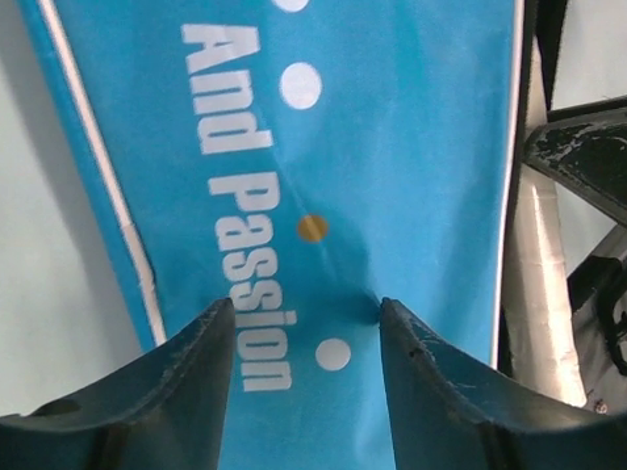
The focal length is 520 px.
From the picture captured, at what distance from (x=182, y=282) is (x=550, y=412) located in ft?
0.364

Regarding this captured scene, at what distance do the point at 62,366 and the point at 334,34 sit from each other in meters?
0.132

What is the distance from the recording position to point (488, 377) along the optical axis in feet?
0.284

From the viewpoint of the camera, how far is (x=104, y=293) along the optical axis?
0.547 ft

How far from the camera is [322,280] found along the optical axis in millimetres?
151

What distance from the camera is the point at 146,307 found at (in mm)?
151

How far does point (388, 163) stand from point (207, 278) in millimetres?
63

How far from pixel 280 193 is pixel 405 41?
0.054 meters

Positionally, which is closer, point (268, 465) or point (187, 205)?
point (187, 205)

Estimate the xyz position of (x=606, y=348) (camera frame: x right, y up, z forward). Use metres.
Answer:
(0.198, -0.077, 0.339)

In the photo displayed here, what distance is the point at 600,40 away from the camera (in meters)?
0.294

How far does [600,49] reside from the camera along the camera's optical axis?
295mm

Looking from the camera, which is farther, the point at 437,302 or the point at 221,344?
the point at 437,302

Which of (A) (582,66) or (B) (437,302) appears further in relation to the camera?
(A) (582,66)

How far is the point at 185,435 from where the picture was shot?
0.300 feet

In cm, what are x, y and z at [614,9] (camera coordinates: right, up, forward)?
(17.6, 13.2, 29.8)

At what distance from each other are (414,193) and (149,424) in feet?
0.342

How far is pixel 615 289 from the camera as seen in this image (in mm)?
330

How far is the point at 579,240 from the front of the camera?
0.313m

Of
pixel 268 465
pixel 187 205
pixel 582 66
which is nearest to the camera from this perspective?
pixel 187 205

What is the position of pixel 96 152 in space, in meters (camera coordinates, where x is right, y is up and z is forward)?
(-0.061, 0.023, 0.142)

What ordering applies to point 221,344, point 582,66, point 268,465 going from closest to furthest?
point 221,344, point 268,465, point 582,66

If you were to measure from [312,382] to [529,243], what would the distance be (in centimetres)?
9.4
